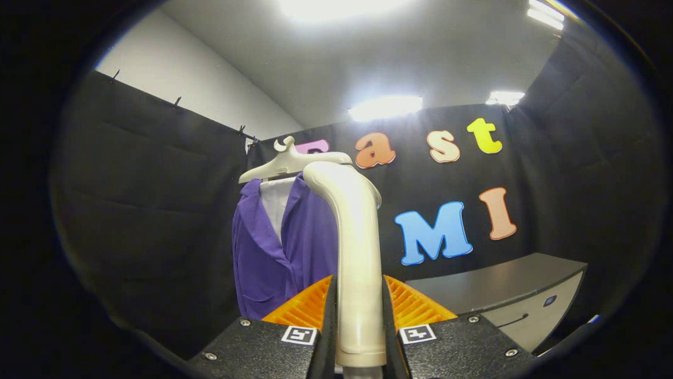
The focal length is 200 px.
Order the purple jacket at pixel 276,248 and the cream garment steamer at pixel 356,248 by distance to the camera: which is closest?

the cream garment steamer

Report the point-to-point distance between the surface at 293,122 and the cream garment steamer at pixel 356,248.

3515 mm

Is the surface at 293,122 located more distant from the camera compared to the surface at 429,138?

yes

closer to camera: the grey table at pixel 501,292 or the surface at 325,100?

the grey table at pixel 501,292

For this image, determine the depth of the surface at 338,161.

551 mm

